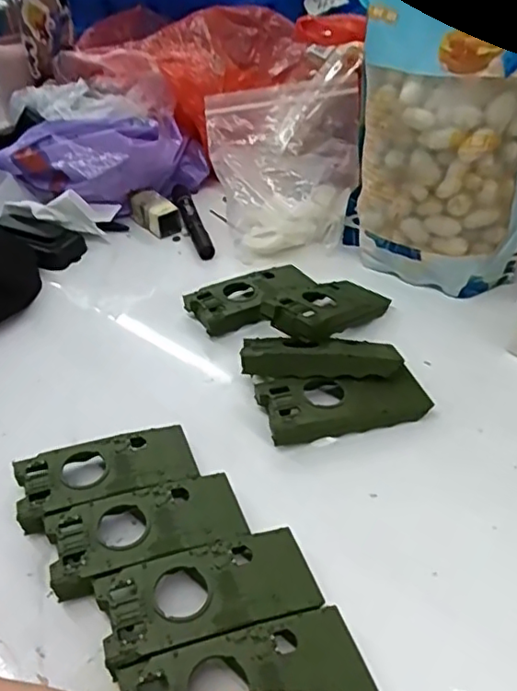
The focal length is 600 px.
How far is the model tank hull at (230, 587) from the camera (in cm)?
29.6
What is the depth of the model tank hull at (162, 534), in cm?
33.0
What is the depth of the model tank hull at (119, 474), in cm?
36.2
